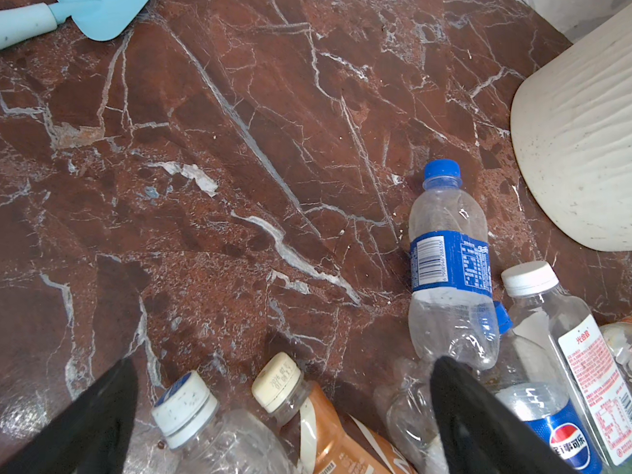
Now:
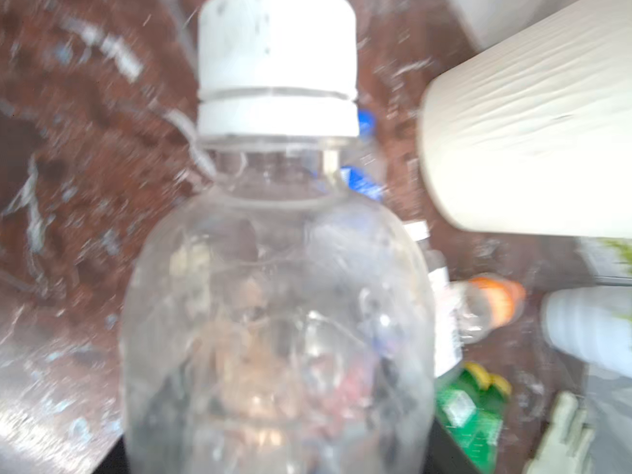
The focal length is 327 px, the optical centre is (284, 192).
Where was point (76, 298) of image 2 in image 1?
hidden
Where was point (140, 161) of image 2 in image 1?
[231, 272]
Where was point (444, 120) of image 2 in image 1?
[543, 137]
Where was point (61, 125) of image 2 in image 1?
[160, 259]
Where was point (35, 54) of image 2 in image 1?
[130, 199]
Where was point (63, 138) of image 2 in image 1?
[163, 270]
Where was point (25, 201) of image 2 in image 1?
[141, 339]
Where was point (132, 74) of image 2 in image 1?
[212, 189]
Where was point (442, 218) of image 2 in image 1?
[569, 245]
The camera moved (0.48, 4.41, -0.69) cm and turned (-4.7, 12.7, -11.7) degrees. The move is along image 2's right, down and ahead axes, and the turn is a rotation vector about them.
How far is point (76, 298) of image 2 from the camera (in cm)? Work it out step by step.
Same point in image 1: hidden, so can't triangulate
Depth: about 21.2 cm
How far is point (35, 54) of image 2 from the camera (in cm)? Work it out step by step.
Same point in image 1: (130, 199)
Lens distortion: small, but non-square pixels can throw off triangulation
Depth: about 21.5 cm
